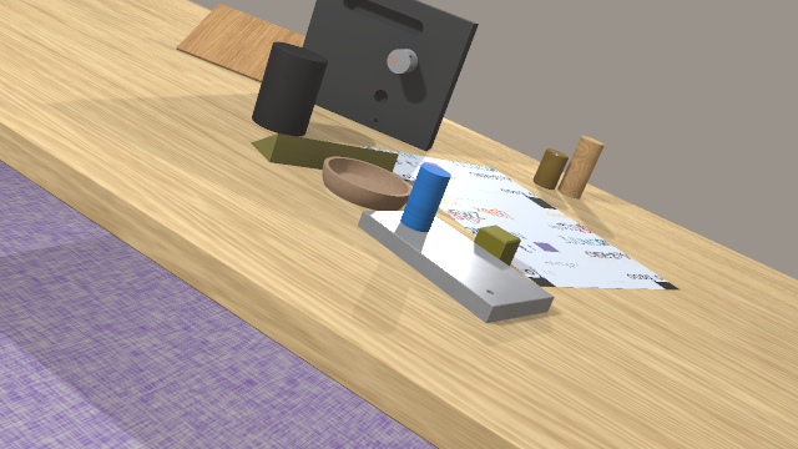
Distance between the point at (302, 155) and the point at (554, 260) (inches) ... 9.7
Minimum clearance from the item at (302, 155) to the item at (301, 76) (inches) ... 1.6
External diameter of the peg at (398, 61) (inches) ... 1.1
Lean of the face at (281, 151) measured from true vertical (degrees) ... 0
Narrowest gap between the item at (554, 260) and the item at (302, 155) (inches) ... 0.8
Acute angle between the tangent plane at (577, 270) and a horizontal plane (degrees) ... 0
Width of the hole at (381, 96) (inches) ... 0.7
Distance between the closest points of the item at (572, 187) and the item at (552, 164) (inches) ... 0.2
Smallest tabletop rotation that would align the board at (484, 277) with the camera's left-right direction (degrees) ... 47
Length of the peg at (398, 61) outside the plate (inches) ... 1.4
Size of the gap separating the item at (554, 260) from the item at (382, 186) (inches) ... 1.6
